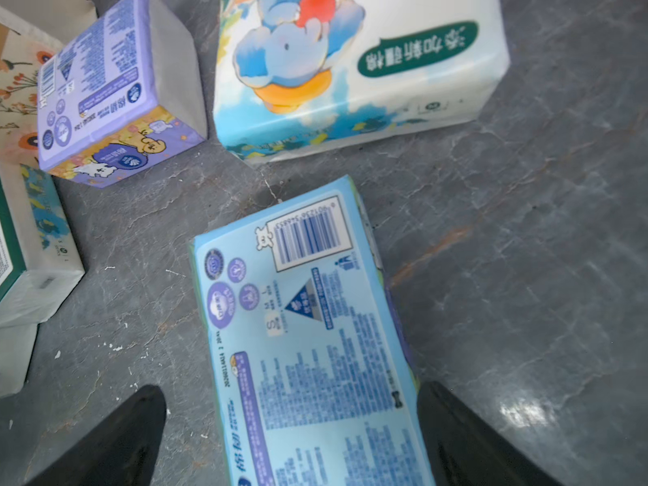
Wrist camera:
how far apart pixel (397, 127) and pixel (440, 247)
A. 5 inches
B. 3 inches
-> B. 3 inches
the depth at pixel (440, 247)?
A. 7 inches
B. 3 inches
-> A. 7 inches
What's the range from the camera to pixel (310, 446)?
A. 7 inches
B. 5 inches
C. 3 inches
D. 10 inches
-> B. 5 inches
